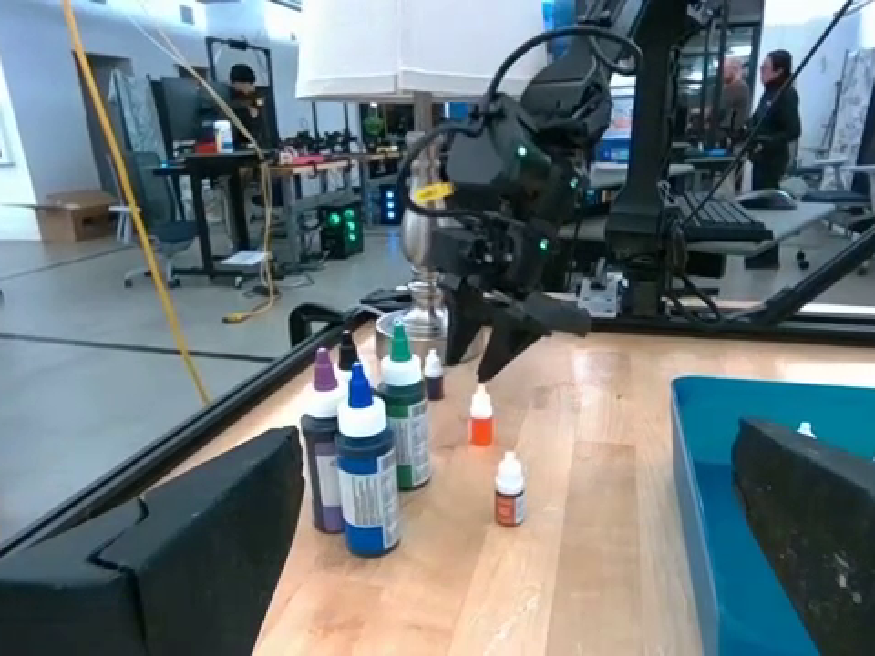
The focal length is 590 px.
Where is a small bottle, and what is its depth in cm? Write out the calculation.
Pixel: (509, 480)
Edge pixels: (509, 452), (509, 525)
Span in the image = 525 − 452 = 73 px
True span ≈ 4.6 cm
Distance from the camera = focal length × true span ÷ span in the image = 590 × 4.6 ÷ 73 = 37.2 cm
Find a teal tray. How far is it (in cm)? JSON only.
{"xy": [861, 418], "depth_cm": 39.7}
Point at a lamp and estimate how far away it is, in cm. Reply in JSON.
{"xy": [391, 51], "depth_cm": 47.0}
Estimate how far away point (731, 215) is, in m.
0.966
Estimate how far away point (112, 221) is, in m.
5.303
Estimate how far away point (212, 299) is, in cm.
370.8
